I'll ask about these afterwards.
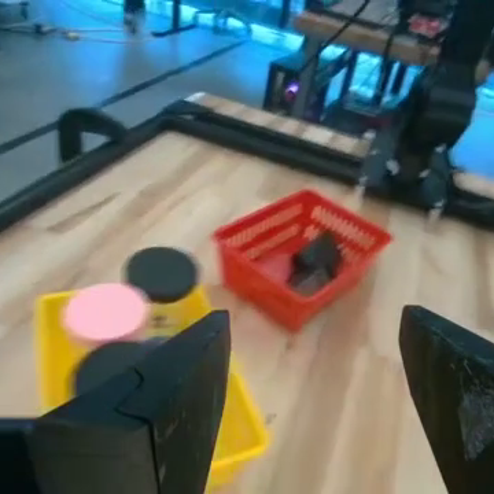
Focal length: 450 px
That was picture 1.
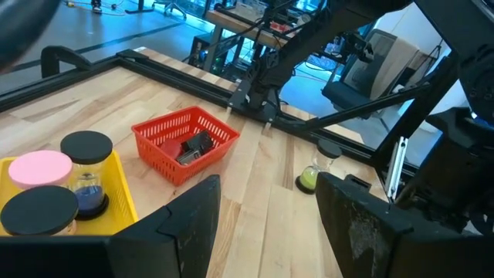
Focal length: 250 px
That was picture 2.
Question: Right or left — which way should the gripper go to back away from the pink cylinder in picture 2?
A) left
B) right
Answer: B

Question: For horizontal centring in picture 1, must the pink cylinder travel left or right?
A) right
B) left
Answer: A

